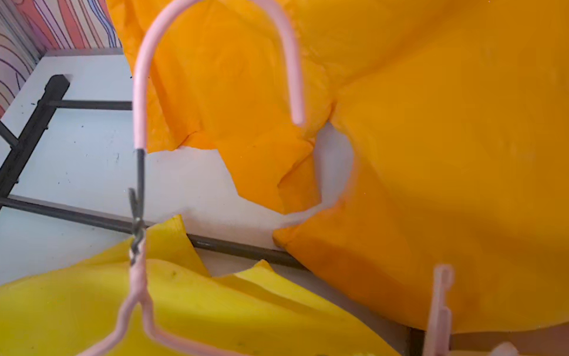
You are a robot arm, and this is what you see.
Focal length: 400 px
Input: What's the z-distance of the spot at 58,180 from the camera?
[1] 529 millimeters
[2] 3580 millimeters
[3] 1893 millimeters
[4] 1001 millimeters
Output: [1]
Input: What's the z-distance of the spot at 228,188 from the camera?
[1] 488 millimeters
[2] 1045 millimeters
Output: [1]
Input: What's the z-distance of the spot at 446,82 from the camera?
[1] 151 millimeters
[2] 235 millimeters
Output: [2]
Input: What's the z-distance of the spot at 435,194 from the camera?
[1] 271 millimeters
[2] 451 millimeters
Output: [1]
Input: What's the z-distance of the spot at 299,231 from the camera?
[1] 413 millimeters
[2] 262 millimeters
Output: [1]
